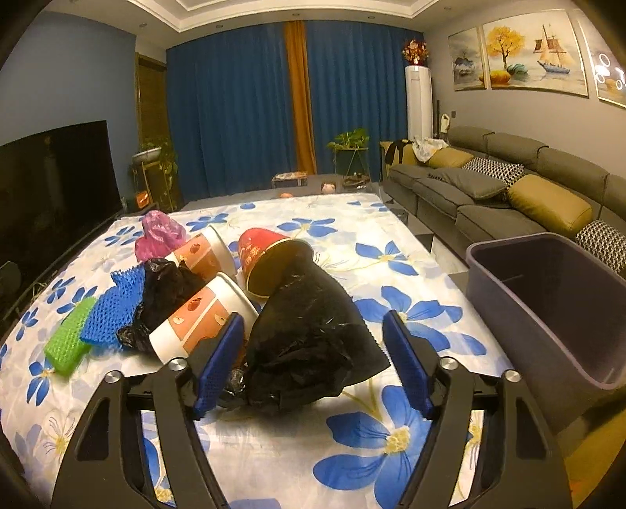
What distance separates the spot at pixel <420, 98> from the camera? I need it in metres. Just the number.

2.31

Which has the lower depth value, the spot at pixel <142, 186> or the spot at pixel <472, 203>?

spot at pixel <472, 203>

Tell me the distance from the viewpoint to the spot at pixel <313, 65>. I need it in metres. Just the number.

2.36

